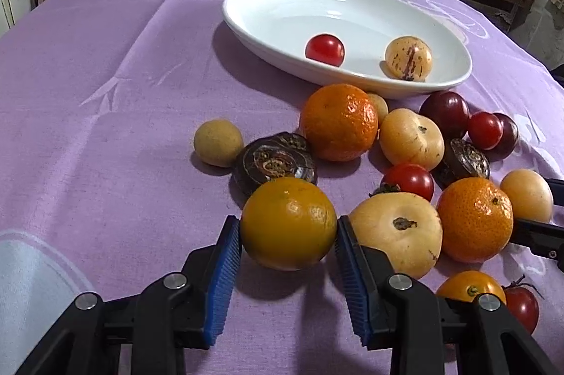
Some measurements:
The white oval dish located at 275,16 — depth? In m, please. 0.315m
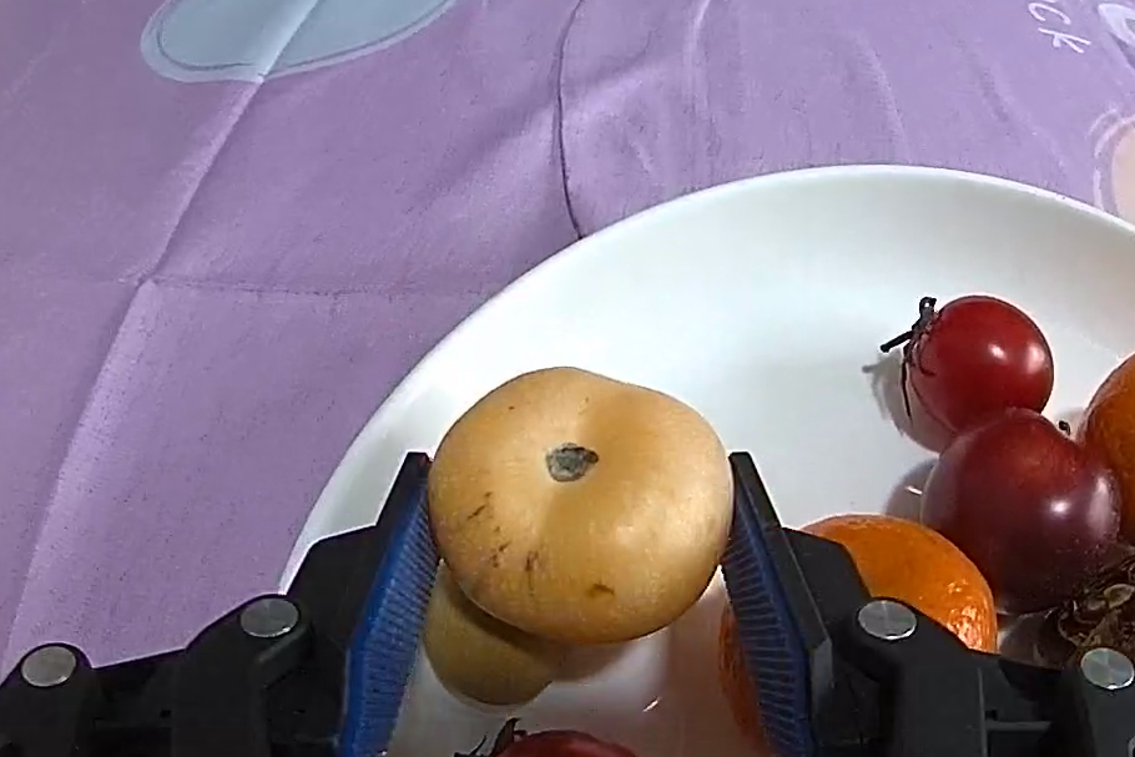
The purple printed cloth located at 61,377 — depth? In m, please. 0.187m
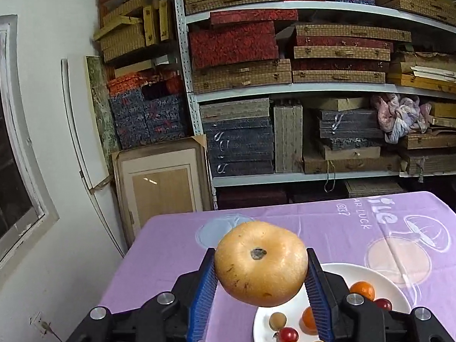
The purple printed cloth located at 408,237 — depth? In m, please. 0.489m
